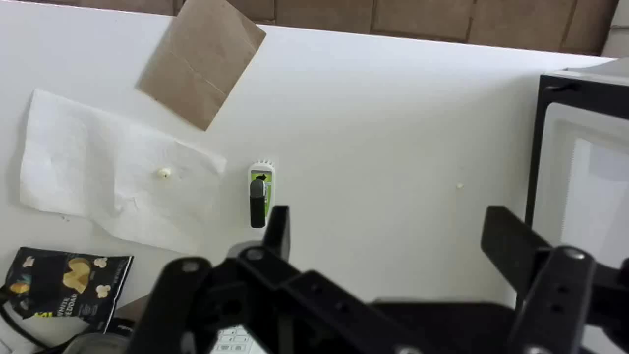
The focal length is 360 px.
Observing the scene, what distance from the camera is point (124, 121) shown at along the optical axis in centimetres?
51.2

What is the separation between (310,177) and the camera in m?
0.54

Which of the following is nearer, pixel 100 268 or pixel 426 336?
pixel 426 336

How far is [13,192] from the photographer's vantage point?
21.77 inches

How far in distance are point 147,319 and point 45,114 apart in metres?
0.56

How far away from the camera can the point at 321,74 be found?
48.9 cm

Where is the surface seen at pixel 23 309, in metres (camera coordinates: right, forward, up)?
(-0.448, 0.552, -0.201)

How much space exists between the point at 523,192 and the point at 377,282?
0.27 metres

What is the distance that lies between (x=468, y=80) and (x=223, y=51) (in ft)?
1.09

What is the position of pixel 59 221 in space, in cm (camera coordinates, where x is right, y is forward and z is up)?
(-40.7, 57.1, -6.7)

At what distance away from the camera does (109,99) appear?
0.50 meters

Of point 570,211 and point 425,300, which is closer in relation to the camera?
point 570,211

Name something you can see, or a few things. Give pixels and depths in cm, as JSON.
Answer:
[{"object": "brush", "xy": [261, 194], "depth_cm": 48.4}]

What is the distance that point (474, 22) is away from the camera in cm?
134.5

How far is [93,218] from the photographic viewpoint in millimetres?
565

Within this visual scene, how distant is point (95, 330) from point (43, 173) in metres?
0.26

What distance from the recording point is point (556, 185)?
1.630ft

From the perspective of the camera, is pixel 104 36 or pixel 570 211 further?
pixel 570 211
